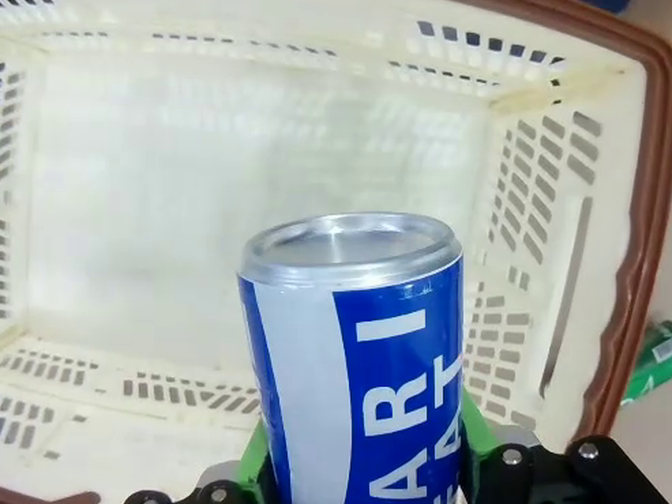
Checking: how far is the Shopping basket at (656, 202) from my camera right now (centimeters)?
16.9 centimeters
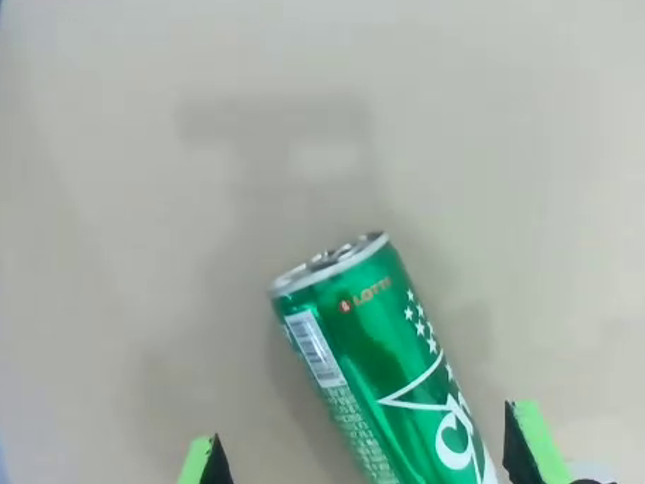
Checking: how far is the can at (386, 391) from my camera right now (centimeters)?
16.8 centimeters
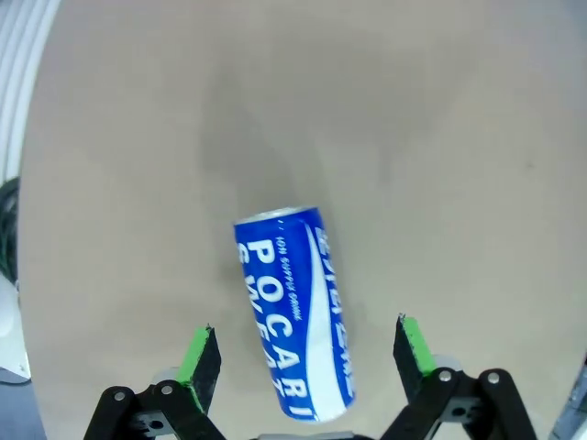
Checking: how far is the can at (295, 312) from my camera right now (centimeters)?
17.0 centimeters
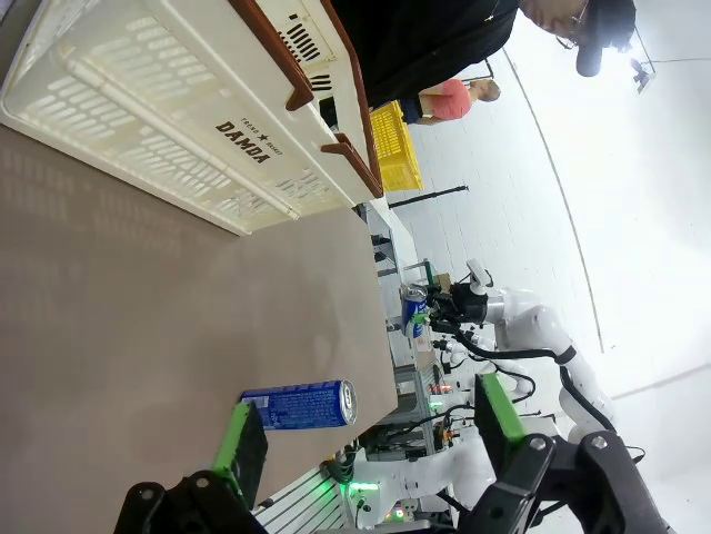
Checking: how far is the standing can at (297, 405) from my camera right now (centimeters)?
42.1 centimeters
